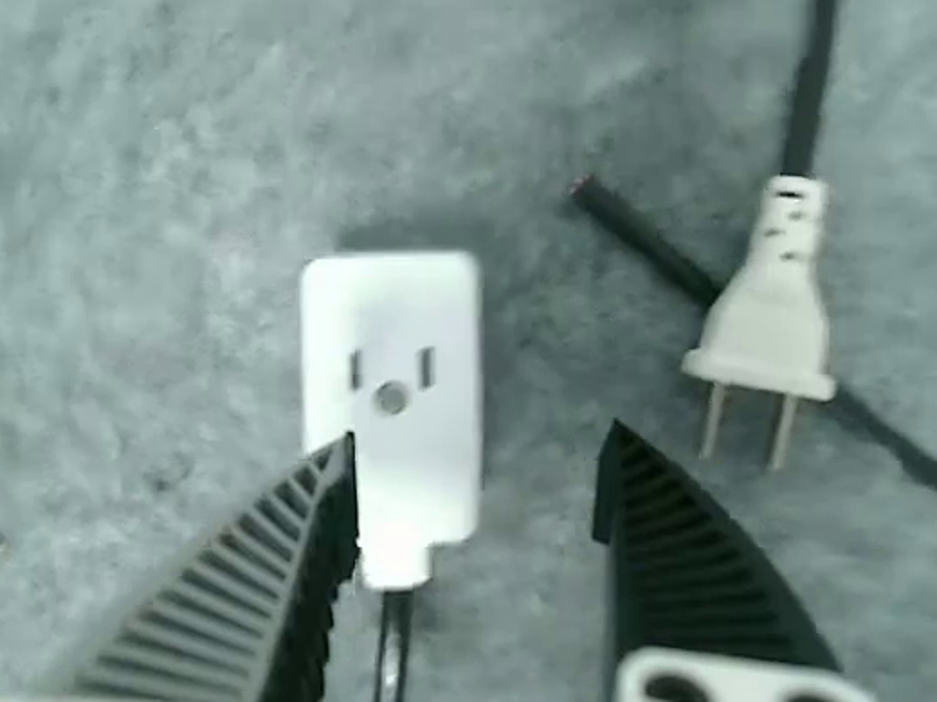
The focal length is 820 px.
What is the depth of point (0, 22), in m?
0.138
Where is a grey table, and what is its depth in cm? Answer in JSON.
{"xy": [83, 157], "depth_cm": 14.1}
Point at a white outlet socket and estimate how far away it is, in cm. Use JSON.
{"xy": [390, 371], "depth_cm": 12.9}
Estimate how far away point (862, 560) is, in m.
0.145
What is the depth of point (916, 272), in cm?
13.3
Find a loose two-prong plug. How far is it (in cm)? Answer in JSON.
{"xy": [763, 319], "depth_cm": 13.1}
